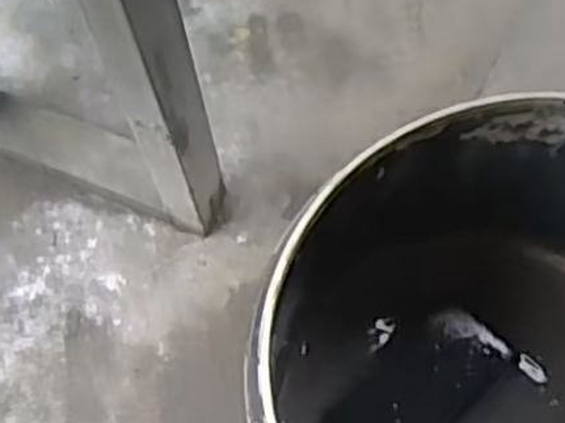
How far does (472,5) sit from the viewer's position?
929 mm

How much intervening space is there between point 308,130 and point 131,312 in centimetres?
25.8

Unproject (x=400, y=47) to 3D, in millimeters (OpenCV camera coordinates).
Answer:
(121, -169, 908)

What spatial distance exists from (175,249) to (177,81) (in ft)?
0.815

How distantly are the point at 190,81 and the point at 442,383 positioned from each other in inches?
11.46

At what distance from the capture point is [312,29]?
3.003 ft

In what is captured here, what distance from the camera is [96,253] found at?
829mm

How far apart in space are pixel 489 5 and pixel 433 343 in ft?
1.475

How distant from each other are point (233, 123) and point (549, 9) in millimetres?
354

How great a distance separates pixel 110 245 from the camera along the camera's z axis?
2.731ft

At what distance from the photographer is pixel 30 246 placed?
832 mm

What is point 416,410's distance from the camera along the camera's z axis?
60.4cm

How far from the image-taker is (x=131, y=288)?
0.816 metres

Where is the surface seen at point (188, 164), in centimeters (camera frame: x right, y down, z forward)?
(-7.8, -3.8, 69.8)

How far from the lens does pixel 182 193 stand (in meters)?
0.726

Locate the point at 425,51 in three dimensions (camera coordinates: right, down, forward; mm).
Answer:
(147, -165, 907)

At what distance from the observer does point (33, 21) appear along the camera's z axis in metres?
0.922
